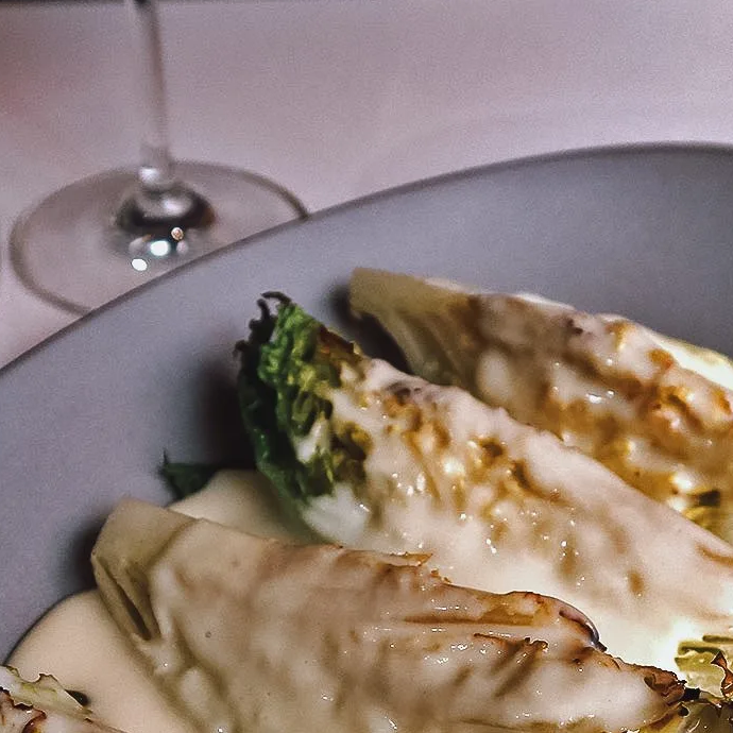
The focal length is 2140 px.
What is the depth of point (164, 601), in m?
0.39
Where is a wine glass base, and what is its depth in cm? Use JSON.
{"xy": [135, 256], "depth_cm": 50.6}
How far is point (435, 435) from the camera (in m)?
0.42
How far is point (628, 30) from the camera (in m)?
0.62
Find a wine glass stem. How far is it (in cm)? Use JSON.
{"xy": [148, 56], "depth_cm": 48.8}
